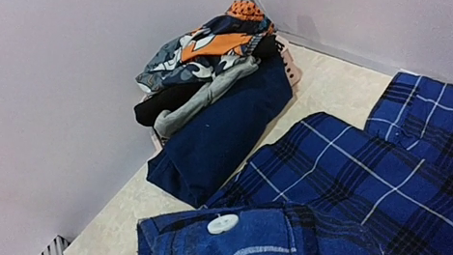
How wide is the navy garment at (206, 152) from the gripper's point of view?
(A) 49.2 cm
(B) 10.3 cm
(C) 17.4 cm
(D) 29.2 cm
B
What is the maximum extent of the navy garment at (206, 152)?
(A) 28.5 cm
(B) 60.3 cm
(C) 127.8 cm
A
